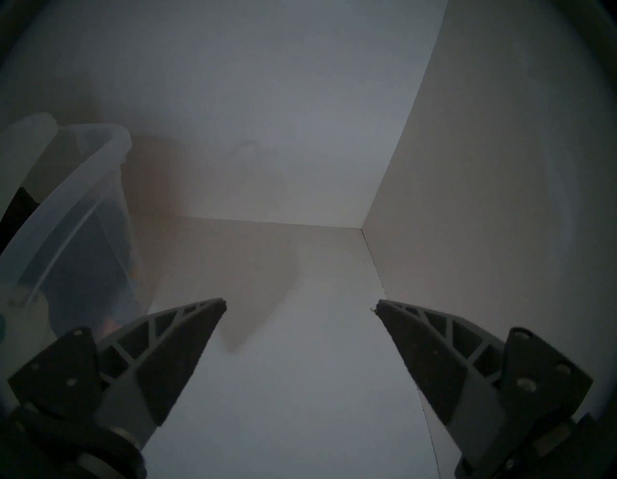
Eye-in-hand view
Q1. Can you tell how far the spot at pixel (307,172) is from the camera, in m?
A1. 0.410m

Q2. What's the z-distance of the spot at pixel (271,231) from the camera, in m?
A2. 0.467m

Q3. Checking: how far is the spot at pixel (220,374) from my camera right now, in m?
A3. 0.265m

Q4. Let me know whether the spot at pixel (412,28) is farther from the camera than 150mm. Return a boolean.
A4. true

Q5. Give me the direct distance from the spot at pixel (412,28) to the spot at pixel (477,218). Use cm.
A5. 26.4cm

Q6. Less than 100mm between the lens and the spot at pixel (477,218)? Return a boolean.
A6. false

